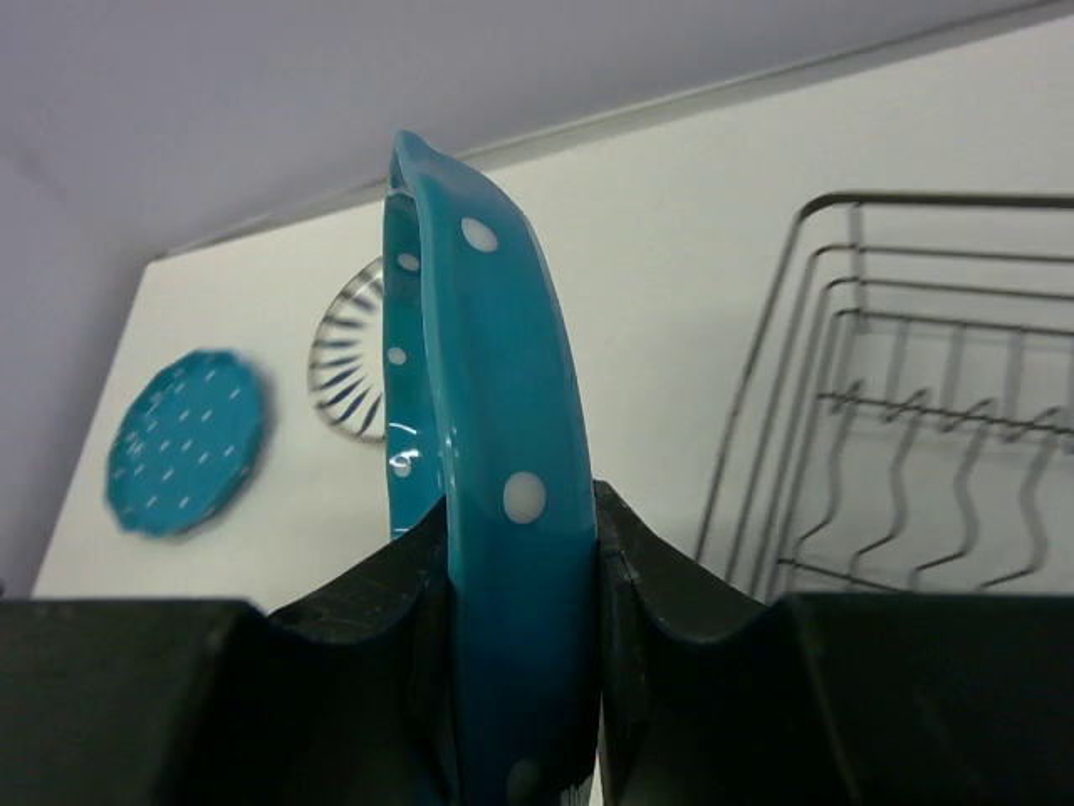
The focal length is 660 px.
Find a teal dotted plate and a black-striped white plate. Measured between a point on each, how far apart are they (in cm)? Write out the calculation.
Teal dotted plate: pixel (188, 440), depth ≈ 65.8 cm
Black-striped white plate: pixel (344, 378), depth ≈ 60.7 cm
Gap across the image ≈ 18.2 cm
Depth gap = 65.8 − 60.7 = 5.1 cm
Distance = √(gap across the image² + depth gap²) = √(18.2² + 5.1²) = 18.9 cm
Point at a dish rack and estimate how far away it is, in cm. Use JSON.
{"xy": [896, 449], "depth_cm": 40.3}
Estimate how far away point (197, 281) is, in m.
0.78
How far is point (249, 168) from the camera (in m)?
0.73
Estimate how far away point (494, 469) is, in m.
0.10
